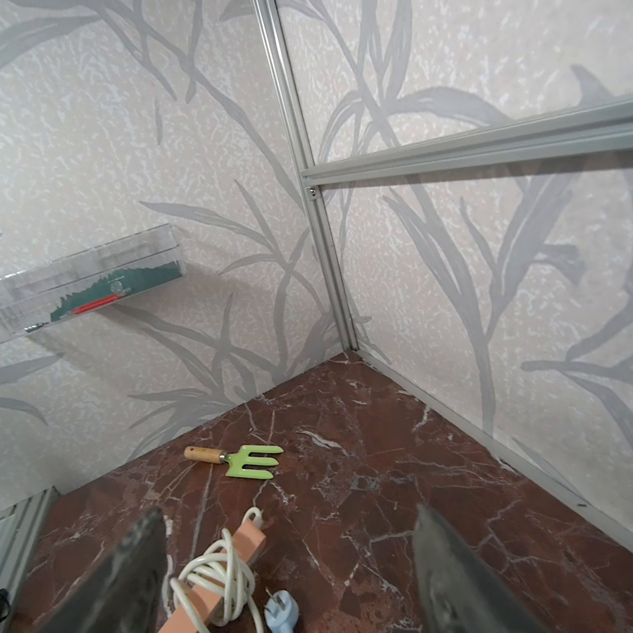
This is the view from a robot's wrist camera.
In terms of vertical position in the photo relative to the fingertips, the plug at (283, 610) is further down.
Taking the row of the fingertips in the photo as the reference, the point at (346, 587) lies below it.
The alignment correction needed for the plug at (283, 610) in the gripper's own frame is 6mm to the left and 355mm down.
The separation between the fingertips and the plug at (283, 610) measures 387mm.
